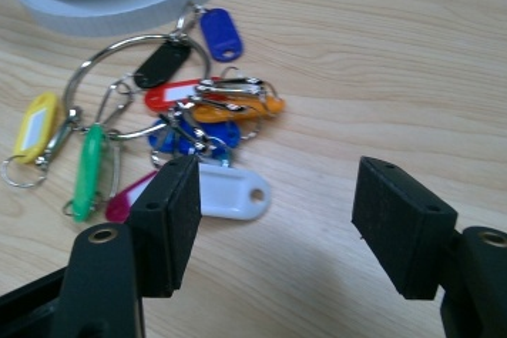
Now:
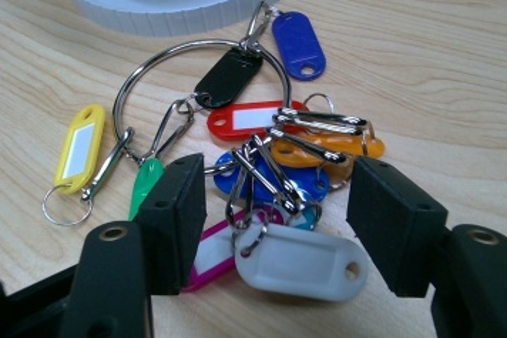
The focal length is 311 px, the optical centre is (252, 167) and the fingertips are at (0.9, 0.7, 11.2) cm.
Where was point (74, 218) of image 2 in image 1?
[30, 182]
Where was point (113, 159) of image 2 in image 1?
[63, 134]
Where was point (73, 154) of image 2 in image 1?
[29, 133]
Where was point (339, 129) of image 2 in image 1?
[245, 90]
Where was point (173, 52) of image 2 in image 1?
[115, 47]
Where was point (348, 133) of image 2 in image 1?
[252, 93]
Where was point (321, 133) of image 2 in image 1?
[231, 96]
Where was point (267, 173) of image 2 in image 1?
[188, 129]
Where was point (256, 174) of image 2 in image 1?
[179, 131]
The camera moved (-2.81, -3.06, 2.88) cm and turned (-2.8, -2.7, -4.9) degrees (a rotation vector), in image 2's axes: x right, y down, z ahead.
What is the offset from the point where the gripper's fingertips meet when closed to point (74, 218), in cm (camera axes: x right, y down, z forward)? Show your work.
In image 1: (30, 182)
Lens distortion: small
With the camera's turn undone = (30, 182) rotated by (2.8, 2.7, 4.9) degrees = (52, 149)
Disparity in y = 149 - 218 = -69 px
Pixels from centre = 149 - 167 = -18 px
Depth = (focal length * move down - pixels from centre * move ahead) / disparity = (311 * (-3.06) - (-18) * 2.88) / (-69) = (-951.66 - (-51.84)) / (-69) = -899.82 / (-69) = 13.0 cm
Right of the camera = (x - centre x) * depth / focal length = (74 - 252) * 13.0 / 311 = -7.4 cm
Down from the camera = (y - centre y) * depth / focal length = (218 - 167) * 13.0 / 311 = 2.1 cm
Offset = (right, down, depth) - fingertips = (-7.4, 2.1, 13.0) - (0.9, 0.7, 11.2) = (-8.3, 1.4, 1.8) cm
Would the fingertips close on that exact spot? no
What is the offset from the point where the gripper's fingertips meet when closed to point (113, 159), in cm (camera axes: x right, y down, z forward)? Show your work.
In image 1: (63, 134)
Lens distortion: small
With the camera's turn undone = (63, 134) rotated by (2.8, 2.7, 4.9) degrees = (85, 104)
Disparity in y = 104 - 159 = -55 px
Pixels from centre = 104 - 167 = -63 px
Depth = (focal length * move down - pixels from centre * move ahead) / disparity = (311 * (-3.06) - (-63) * 2.88) / (-55) = (-951.66 - (-181.44)) / (-55) = -770.22 / (-55) = 14.0 cm
Right of the camera = (x - centre x) * depth / focal length = (113 - 252) * 14.0 / 311 = -6.3 cm
Down from the camera = (y - centre y) * depth / focal length = (159 - 167) * 14.0 / 311 = -0.4 cm
Offset = (right, down, depth) - fingertips = (-6.3, -0.4, 14.0) - (0.9, 0.7, 11.2) = (-7.2, -1.1, 2.8) cm
Would the fingertips close on that exact spot? no
